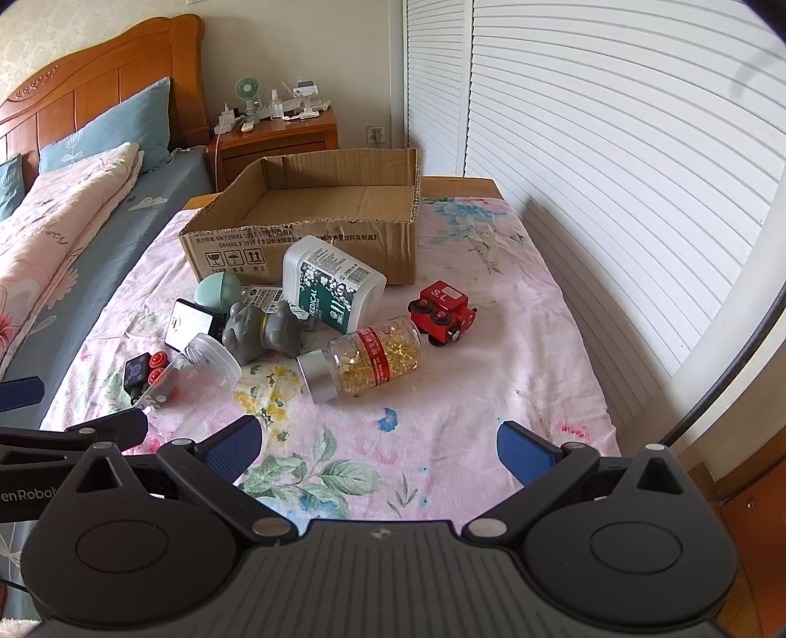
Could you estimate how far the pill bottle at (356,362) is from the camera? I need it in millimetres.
265 millimetres
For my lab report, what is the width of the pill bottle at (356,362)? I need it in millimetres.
43 millimetres
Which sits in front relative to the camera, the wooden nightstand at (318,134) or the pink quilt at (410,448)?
the pink quilt
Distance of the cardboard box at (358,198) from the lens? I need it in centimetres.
50.6 centimetres
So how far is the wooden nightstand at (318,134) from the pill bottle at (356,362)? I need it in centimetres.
114.5 centimetres
